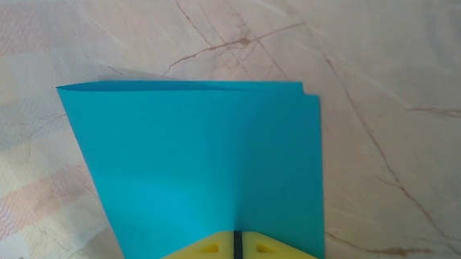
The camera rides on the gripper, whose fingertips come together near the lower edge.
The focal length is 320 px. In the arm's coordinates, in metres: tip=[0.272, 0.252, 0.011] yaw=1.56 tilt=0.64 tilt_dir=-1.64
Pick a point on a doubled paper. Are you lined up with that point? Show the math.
Doubled paper: at (205, 154)
Where the gripper would land if lowered vertically: (243, 244)
Error right in the picture ≈ -0.010 m
Error up in the picture ≈ 0.028 m
Picture right, in the arm's axes = (cos(yaw), sin(yaw)) = (cos(1.56), sin(1.56)) = (0.011, 1.000)
Picture up, in the arm's axes = (-sin(yaw), cos(yaw)) = (-1.000, 0.011)
Move = error right × picture right + error up × picture up = -0.010 × (0.011, 1.000) + 0.028 × (-1.000, 0.011) = (-0.028, -0.010) m
New position = tip + move = (0.272, 0.252) + (-0.028, -0.010) = (0.244, 0.242) m
Length of the move = √((-0.028)² + (-0.010)²) = 0.030 m
Lined up (within 0.02 m)? 0.030 ≥ 0.02, so no
